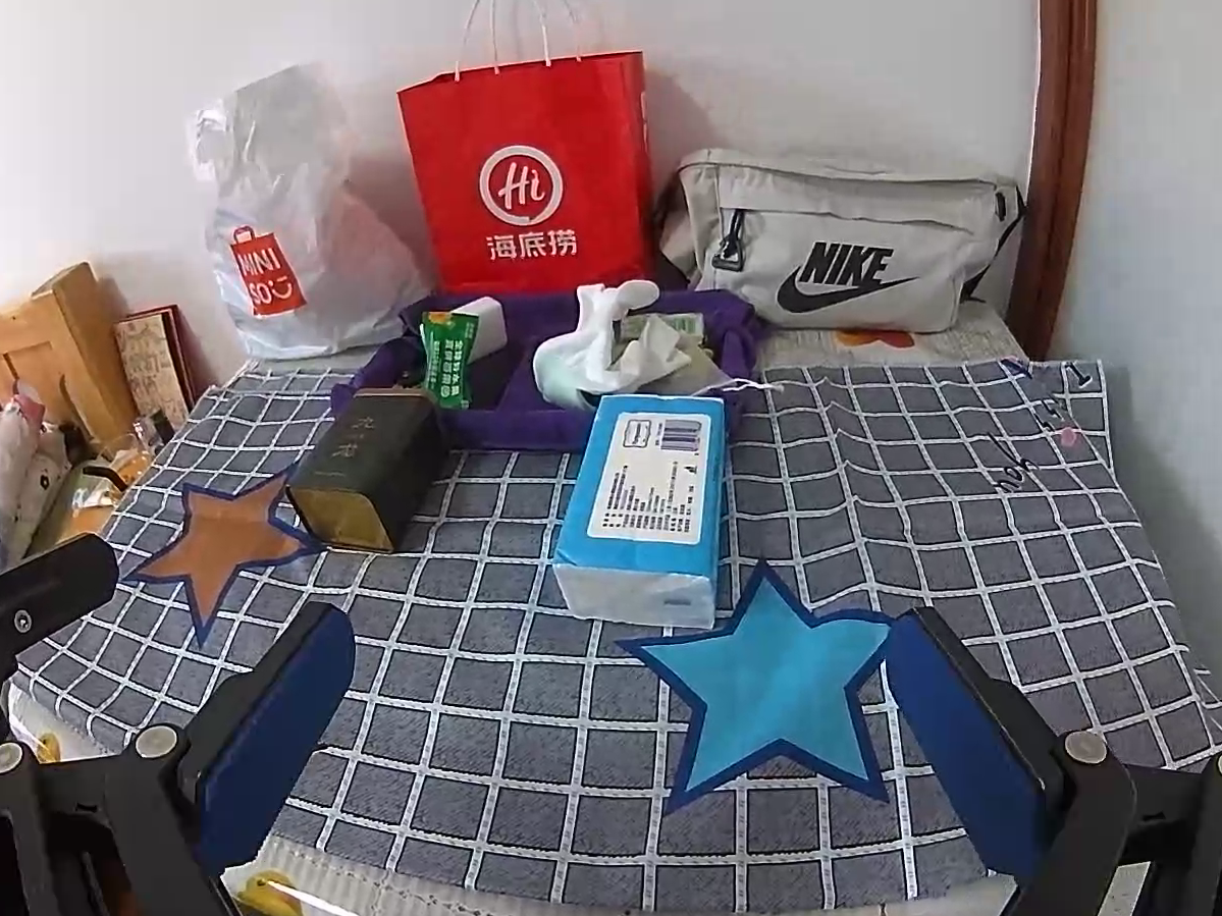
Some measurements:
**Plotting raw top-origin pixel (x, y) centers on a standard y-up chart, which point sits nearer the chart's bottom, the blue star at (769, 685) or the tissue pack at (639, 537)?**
the tissue pack

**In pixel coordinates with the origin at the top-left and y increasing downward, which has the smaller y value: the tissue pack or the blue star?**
the tissue pack

